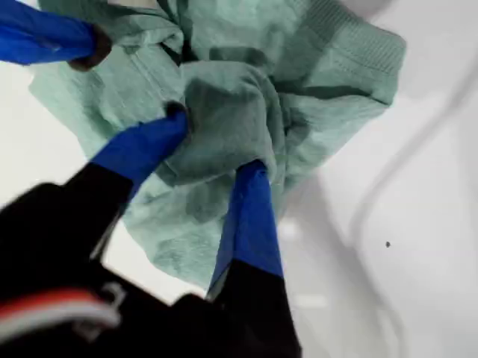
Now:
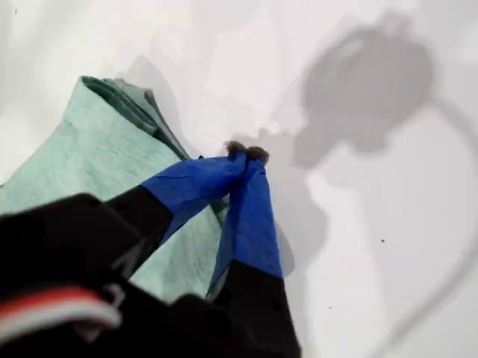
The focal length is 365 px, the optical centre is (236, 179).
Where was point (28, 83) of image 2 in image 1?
out of view
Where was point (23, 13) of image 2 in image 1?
out of view
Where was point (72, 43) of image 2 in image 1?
out of view
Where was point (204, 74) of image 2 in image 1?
out of view
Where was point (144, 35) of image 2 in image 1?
out of view
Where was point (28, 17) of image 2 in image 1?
out of view
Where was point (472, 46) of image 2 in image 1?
out of view
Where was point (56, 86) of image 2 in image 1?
out of view
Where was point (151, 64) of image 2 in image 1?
out of view
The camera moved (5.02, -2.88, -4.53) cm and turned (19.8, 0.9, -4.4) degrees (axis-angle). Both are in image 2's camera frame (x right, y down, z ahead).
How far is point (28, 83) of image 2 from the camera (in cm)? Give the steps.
Same point in image 1: out of view, so can't triangulate
Depth ≈ 32.4 cm
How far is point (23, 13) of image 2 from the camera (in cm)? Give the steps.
Same point in image 1: out of view, so can't triangulate
Depth ≈ 32.8 cm
